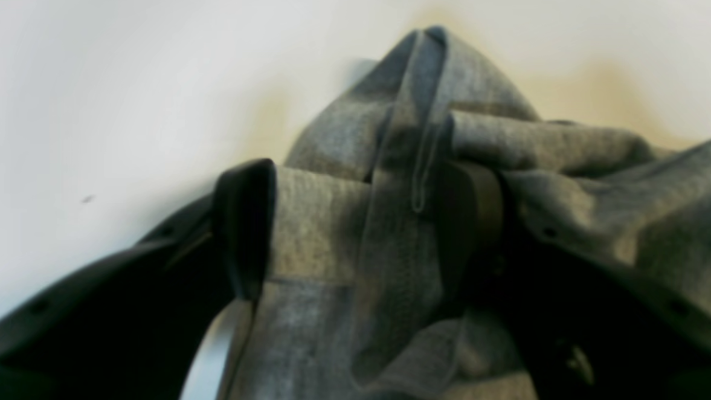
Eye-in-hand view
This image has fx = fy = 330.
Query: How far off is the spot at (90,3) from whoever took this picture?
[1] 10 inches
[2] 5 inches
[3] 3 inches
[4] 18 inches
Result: 2
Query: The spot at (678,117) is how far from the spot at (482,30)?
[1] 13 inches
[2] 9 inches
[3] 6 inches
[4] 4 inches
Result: 4
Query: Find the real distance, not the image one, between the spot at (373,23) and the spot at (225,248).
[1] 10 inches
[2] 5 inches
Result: 2
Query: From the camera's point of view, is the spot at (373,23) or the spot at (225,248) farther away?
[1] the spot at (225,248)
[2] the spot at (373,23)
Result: 2
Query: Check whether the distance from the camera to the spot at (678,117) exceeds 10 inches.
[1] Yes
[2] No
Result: 2
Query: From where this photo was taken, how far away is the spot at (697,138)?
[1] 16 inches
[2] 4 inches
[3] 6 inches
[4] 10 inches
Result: 3
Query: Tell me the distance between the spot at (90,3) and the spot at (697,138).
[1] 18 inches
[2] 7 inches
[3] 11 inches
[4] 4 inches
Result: 3
